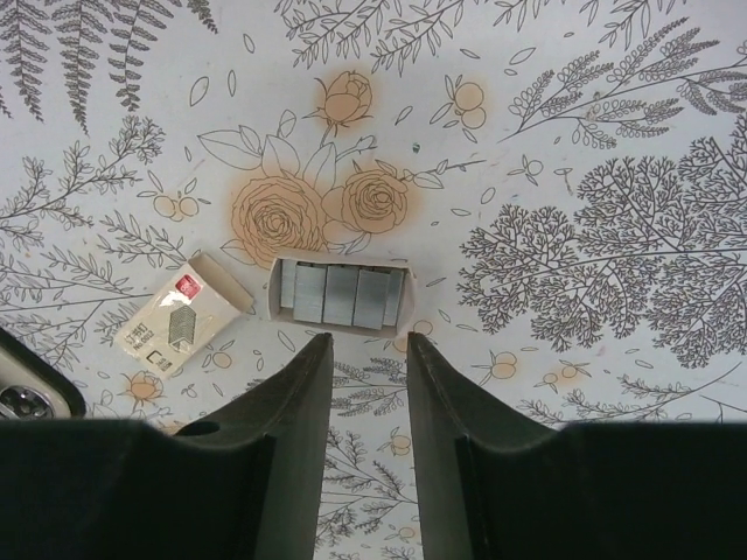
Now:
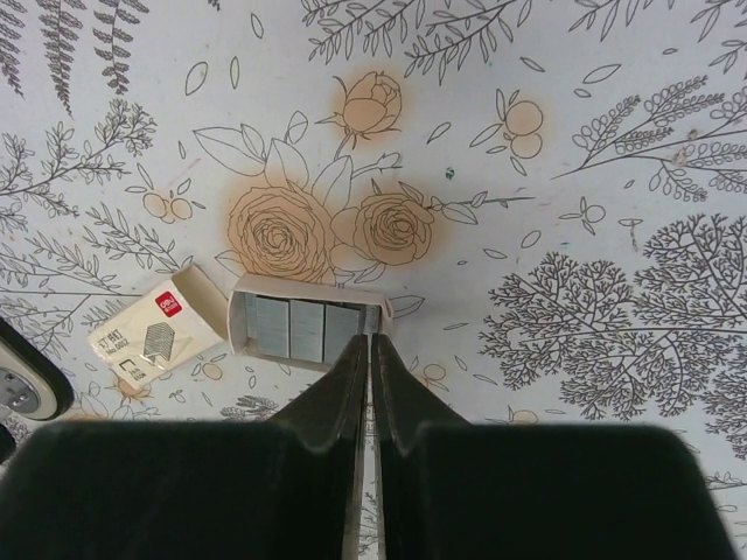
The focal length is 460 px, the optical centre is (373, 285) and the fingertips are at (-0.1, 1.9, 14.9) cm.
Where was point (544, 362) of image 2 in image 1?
[514, 303]
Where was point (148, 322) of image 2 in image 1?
[171, 309]
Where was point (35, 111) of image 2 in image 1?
[54, 134]
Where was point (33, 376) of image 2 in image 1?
[48, 390]
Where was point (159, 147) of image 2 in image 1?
[167, 154]
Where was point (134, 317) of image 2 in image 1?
[157, 308]
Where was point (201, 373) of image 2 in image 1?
[211, 364]
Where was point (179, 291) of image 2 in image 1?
[197, 272]
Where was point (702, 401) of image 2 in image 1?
[645, 320]
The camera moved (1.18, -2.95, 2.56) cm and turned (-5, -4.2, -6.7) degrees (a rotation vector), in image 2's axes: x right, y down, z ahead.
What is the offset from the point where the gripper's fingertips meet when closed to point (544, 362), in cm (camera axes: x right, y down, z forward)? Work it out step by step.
In image 1: (514, 303)
Lens distortion: small
Without the rotation = (514, 303) rotated by (5, 4.2, 6.7) degrees = (551, 282)
Disparity in y = 282 − 362 = -80 px
Pixels from centre = 282 − 285 = -3 px
Depth = (focal length × move down − pixels from centre × move ahead) / disparity = (460 × (-2.95) − (-3) × 2.56) / (-80) = (-1357 − (-7.68)) / (-80) = -1349.32 / (-80) = 16.9 cm
Right of the camera = (x − centre x) × depth / focal length = (544 − 373) × 16.9 / 460 = 6.3 cm
Down from the camera = (y − centre y) × depth / focal length = (362 − 285) × 16.9 / 460 = 2.8 cm
Offset = (right, down, depth) − fingertips = (6.3, 2.8, 16.9) − (-0.1, 1.9, 14.9) = (6.4, 0.9, 2.0) cm
Would the fingertips close on that exact spot? no
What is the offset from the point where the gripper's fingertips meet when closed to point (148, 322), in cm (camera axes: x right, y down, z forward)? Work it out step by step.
In image 1: (171, 309)
Lens distortion: small
Without the rotation = (171, 309) rotated by (5, 4.2, 6.7) degrees = (211, 248)
Disparity in y = 248 − 322 = -74 px
Pixels from centre = 248 − 285 = -37 px
Depth = (focal length × move down − pixels from centre × move ahead) / disparity = (460 × (-2.95) − (-37) × 2.56) / (-74) = (-1357 − (-94.72)) / (-74) = -1262.28 / (-74) = 17.1 cm
Right of the camera = (x − centre x) × depth / focal length = (148 − 373) × 17.1 / 460 = -8.4 cm
Down from the camera = (y − centre y) × depth / focal length = (322 − 285) × 17.1 / 460 = 1.4 cm
Offset = (right, down, depth) − fingertips = (-8.4, 1.4, 17.1) − (-0.1, 1.9, 14.9) = (-8.3, -0.5, 2.2) cm
Would the fingertips close on that exact spot? no
